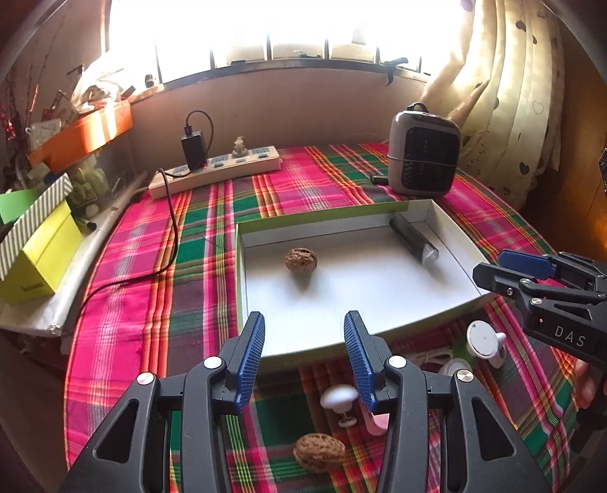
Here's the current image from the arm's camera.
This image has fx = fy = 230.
the flashlight near [413, 238] camera depth (mm) = 226
the walnut near [301, 260] camera depth (mm) = 208
the surface at [154, 117] distance from lens (mm) = 410
the surface at [273, 396] or the surface at [329, 173] farther away = surface at [329, 173]
relative depth the surface at [486, 156] wrt the surface at [178, 104] (mm) = 132
